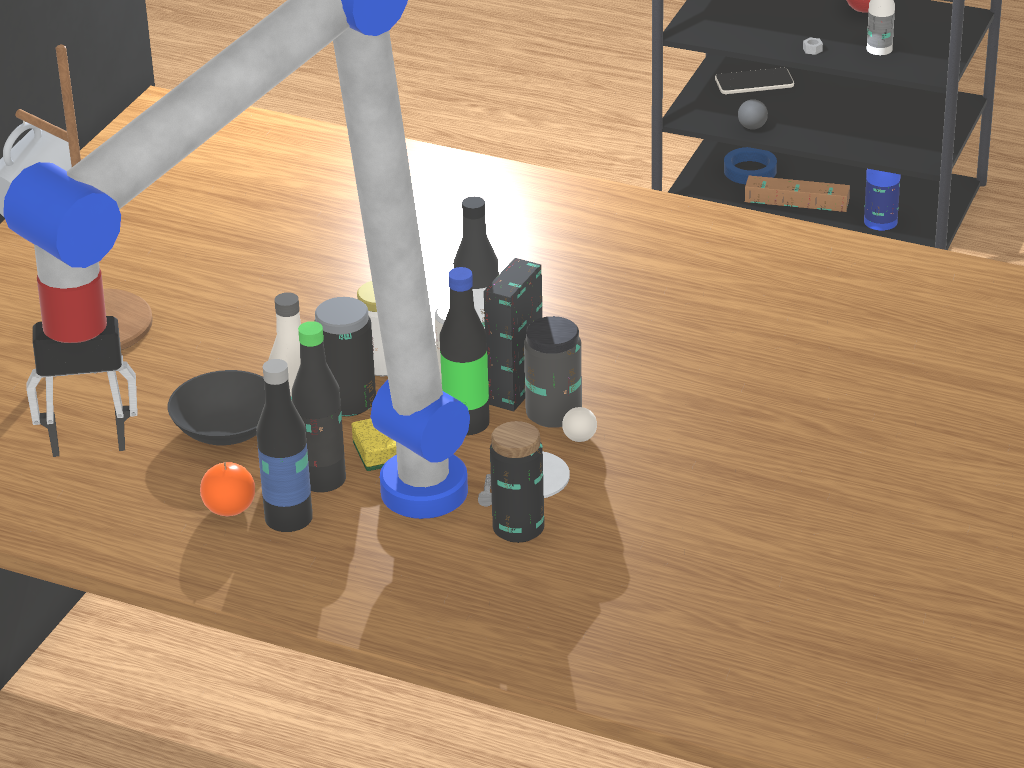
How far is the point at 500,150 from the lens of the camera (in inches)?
225.17

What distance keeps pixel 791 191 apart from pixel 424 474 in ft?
7.003

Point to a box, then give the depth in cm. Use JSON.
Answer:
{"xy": [509, 328], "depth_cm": 362.0}

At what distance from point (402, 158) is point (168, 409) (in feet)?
1.994

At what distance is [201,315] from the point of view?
390.0 cm

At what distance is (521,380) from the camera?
369.1cm

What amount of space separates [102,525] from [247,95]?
0.745 metres

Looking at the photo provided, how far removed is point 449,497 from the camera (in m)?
3.505

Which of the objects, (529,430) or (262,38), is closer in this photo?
(262,38)

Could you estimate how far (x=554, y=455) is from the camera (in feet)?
11.841

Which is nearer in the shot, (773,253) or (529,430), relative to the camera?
(529,430)

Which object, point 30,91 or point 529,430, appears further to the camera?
point 30,91

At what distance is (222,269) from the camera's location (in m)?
3.994

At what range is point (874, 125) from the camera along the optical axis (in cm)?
537.3

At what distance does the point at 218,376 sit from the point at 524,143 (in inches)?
83.52

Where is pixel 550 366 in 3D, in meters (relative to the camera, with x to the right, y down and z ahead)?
(0.049, -0.022, 3.602)

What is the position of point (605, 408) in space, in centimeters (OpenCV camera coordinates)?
(12.3, 3.2, 369.7)

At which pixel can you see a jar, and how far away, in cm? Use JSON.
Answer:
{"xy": [517, 482], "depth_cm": 341.0}

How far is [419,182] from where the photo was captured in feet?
13.692
